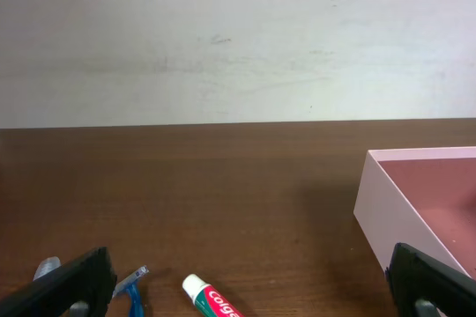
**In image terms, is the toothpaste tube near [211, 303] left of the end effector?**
yes

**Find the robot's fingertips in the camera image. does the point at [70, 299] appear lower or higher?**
lower

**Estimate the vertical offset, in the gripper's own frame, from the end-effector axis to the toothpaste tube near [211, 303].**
143 mm down

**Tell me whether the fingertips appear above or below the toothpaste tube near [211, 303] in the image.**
above

